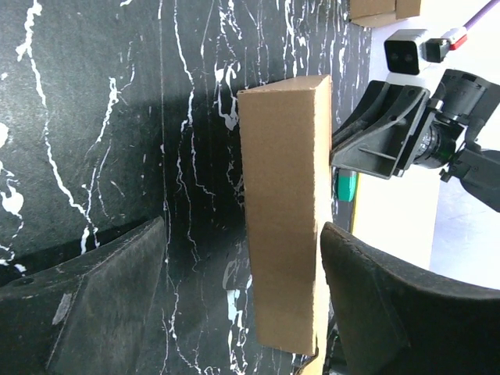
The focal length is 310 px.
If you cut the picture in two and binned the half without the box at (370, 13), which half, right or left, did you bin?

left

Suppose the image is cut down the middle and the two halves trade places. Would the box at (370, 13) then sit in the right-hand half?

no

